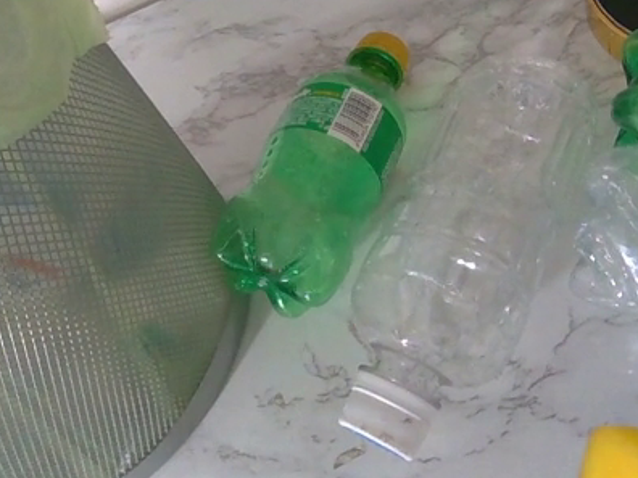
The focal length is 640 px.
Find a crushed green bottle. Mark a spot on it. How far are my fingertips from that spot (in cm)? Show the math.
Where the fingertips would meet: pixel (269, 457), depth ≈ 9.3 cm
Crushed green bottle: pixel (289, 232), depth ≈ 26.4 cm
Forward = object depth − fingertip depth = 26.4 − 9.3 = 17.1 cm
Right of the fingertips ≈ 0.9 cm
Down from the fingertips ≈ -2.8 cm
Straight-line distance = √(forward² + right² + down²) = √(17.1² + 0.9² + (-2.8)²) = 17.4 cm
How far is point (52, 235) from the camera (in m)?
0.215
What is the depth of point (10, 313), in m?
0.208
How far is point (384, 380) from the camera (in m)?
0.225
